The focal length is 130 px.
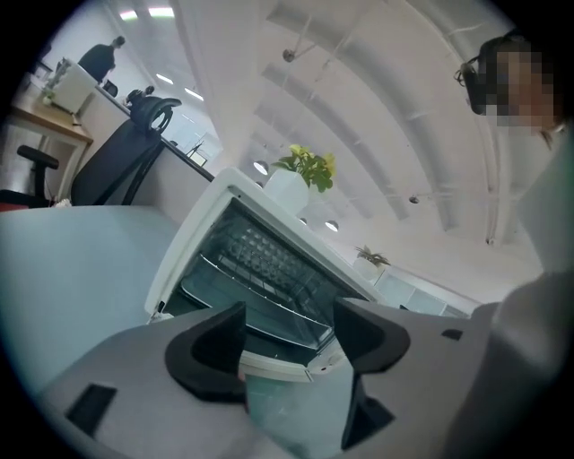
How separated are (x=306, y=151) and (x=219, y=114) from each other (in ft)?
13.574

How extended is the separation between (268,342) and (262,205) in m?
0.287

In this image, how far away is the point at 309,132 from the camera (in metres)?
3.021

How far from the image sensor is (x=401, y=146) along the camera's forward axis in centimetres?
192.3

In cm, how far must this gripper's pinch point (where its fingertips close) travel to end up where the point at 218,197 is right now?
12.8

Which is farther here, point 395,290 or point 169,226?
point 395,290

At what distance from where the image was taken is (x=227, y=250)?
383 mm

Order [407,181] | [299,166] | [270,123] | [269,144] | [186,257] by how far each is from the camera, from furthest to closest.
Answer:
[269,144]
[270,123]
[407,181]
[299,166]
[186,257]

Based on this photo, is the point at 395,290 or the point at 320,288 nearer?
the point at 320,288

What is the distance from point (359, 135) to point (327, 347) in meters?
3.529

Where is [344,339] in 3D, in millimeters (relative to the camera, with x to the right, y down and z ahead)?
(34, 65, 67)

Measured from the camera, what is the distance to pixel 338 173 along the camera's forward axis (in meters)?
3.724

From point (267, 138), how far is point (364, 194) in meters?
3.558

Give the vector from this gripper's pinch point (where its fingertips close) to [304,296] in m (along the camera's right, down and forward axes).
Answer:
(0.042, 0.150, 0.302)

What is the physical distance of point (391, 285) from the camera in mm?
3800

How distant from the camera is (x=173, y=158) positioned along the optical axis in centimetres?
42.7

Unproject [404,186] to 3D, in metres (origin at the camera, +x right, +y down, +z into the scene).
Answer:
(2.793, -1.139, 2.578)

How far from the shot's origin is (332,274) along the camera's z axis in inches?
8.15

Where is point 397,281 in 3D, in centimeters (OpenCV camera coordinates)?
(365.2, 160.9, 369.2)

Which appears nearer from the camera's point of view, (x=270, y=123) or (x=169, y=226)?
(x=169, y=226)

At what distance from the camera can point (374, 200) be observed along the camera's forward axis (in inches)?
143.97

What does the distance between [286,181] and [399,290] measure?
5228mm

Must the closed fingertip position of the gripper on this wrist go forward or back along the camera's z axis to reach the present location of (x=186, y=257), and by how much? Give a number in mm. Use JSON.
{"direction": "forward", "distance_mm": 28}

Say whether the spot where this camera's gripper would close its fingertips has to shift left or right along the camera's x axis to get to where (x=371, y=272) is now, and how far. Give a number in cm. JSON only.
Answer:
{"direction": "right", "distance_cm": 18.0}

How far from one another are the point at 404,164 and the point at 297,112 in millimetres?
2725

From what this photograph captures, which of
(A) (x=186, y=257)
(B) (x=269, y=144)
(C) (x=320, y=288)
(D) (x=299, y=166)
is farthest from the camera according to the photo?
(B) (x=269, y=144)

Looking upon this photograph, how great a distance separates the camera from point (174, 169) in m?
0.437
